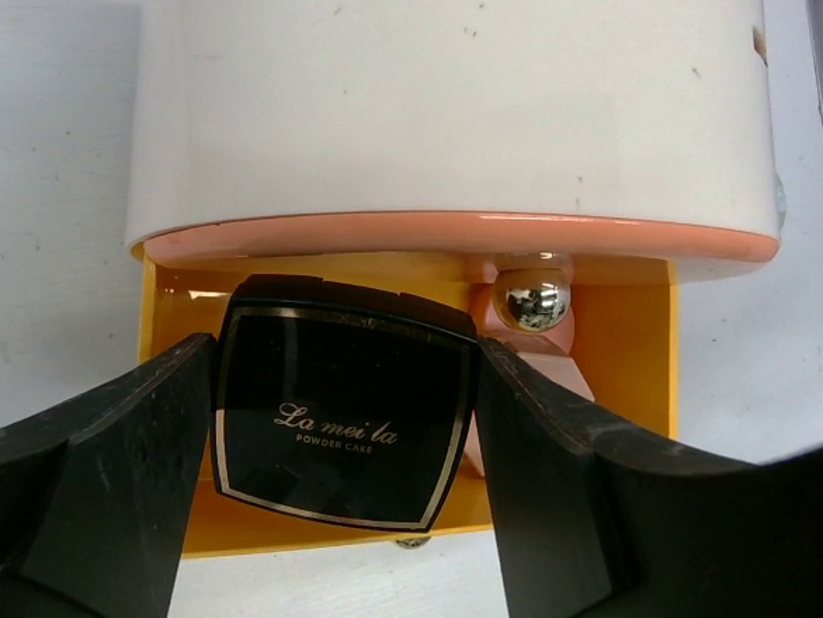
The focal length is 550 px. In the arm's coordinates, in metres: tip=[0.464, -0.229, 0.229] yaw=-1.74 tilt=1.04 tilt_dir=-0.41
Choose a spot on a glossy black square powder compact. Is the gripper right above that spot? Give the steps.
Glossy black square powder compact: at (343, 423)
Spot straight below the gripper: (343, 348)
Gap right in the picture ≈ -0.004 m
Gap up in the picture ≈ -0.019 m
Picture right, in the arm's axes = (cos(yaw), sin(yaw)) = (cos(-1.74), sin(-1.74)) = (-0.168, -0.986)
Picture up, in the arm's axes = (-sin(yaw), cos(yaw)) = (0.986, -0.168)
Move = gap right × picture right + gap up × picture up = -0.004 × (-0.168, -0.986) + (-0.019) × (0.986, -0.168) = (-0.018, 0.007) m
New position = tip + move = (0.464, -0.229) + (-0.018, 0.007) = (0.446, -0.222) m
Distance to move = √((-0.018)² + 0.007²) = 0.019 m
Lined up (within 0.02 m)? 0.019 < 0.02, so yes
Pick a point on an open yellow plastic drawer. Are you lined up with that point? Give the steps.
Open yellow plastic drawer: at (634, 367)
Spot straight below the gripper: (343, 348)
Gap right in the picture ≈ 0.159 m
Gap up in the picture ≈ -0.009 m
Picture right, in the arm's axes = (cos(yaw), sin(yaw)) = (cos(-1.74), sin(-1.74)) = (-0.168, -0.986)
Picture up, in the arm's axes = (-sin(yaw), cos(yaw)) = (0.986, -0.168)
Move = gap right × picture right + gap up × picture up = 0.159 × (-0.168, -0.986) + (-0.009) × (0.986, -0.168) = (-0.036, -0.155) m
New position = tip + move = (0.464, -0.229) + (-0.036, -0.155) = (0.428, -0.384) m
Distance to move = √((-0.036)² + (-0.155)²) = 0.159 m
Lined up (within 0.02 m)? 0.159 ≥ 0.02, so no
